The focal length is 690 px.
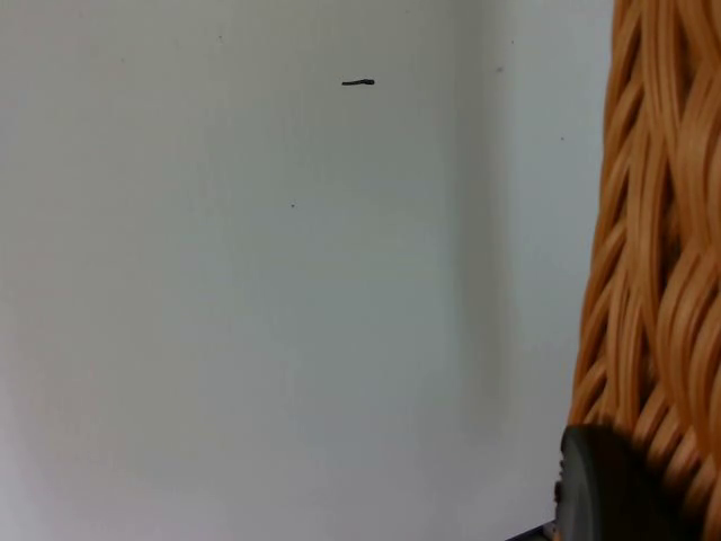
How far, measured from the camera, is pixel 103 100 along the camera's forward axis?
24.8 centimetres

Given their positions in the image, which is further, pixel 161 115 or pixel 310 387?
pixel 310 387

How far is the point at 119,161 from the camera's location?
254mm

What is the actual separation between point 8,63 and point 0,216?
0.170ft

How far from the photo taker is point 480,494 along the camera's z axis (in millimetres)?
348

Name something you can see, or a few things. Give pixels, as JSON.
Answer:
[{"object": "basket", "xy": [659, 259]}]

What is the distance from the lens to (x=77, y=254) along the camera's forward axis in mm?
254

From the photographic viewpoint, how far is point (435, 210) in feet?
1.008

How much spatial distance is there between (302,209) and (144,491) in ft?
0.430

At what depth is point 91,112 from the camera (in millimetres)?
247

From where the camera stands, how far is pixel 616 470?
11.4 cm

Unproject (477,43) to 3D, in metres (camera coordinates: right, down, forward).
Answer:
(0.048, -0.103, 0.299)

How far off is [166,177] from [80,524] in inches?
5.52

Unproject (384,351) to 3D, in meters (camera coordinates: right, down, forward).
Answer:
(0.009, 0.031, 0.311)

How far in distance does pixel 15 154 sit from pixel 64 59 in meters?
0.037

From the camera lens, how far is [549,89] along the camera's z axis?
318mm

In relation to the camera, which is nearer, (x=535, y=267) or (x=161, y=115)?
(x=161, y=115)
